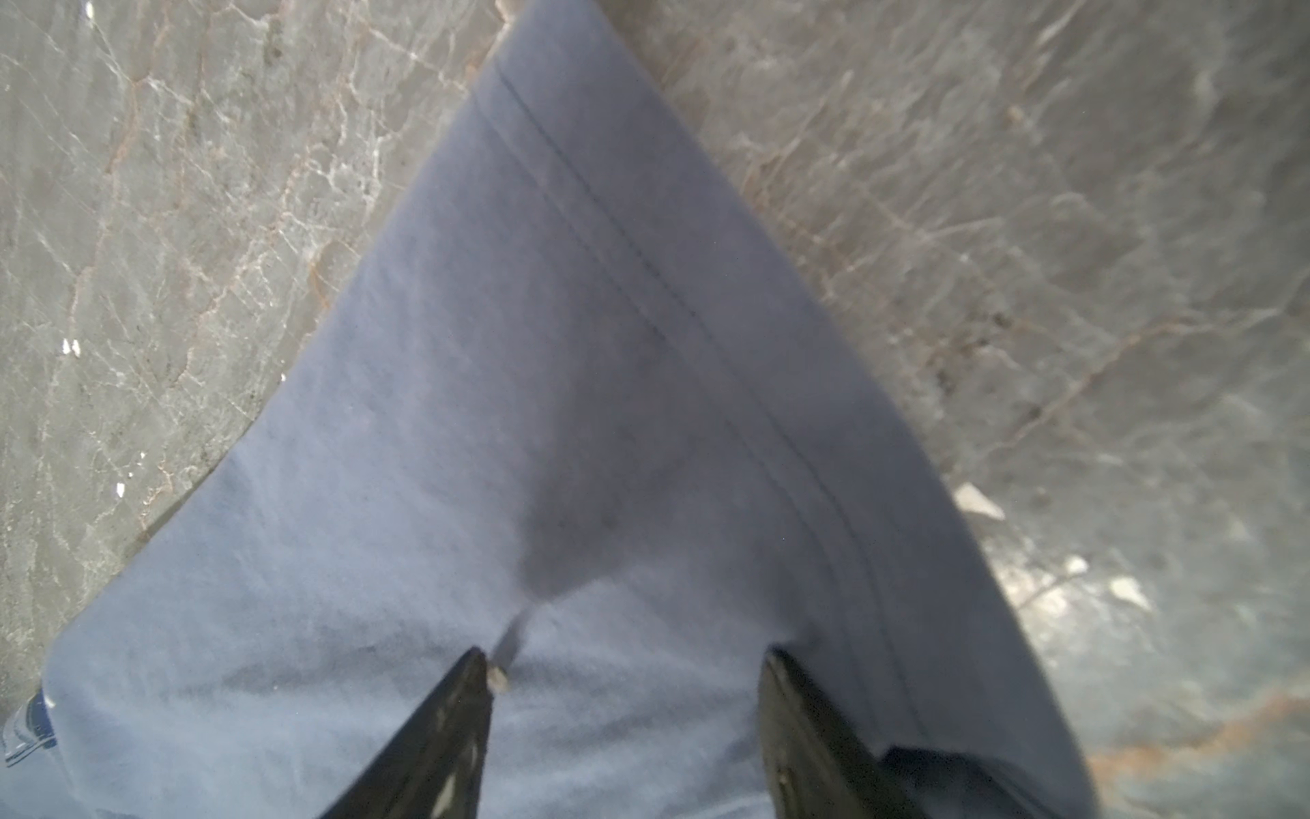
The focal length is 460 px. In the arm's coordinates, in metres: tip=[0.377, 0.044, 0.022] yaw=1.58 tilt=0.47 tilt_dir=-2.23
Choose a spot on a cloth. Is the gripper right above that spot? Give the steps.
Cloth: pixel (575, 424)
Spot straight below the gripper: (644, 639)
Gap right in the image ≈ -0.016 m
Gap up in the image ≈ 0.045 m
Image right, in the arm's axes = (cos(yaw), sin(yaw)) = (cos(1.58), sin(1.58)) = (-0.009, 1.000)
Image up, in the arm's axes = (-sin(yaw), cos(yaw)) = (-1.000, -0.009)
Move = gap right · image right + gap up · image up = -0.016 · (-0.009, 1.000) + 0.045 · (-1.000, -0.009) = (-0.045, -0.016) m
Target = tip + move = (0.377, 0.044) + (-0.045, -0.016) = (0.332, 0.028) m
Length of the move = √((-0.045)² + (-0.016)²) = 0.048 m
Lined up (within 0.02 m)? 0.048 ≥ 0.02, so no
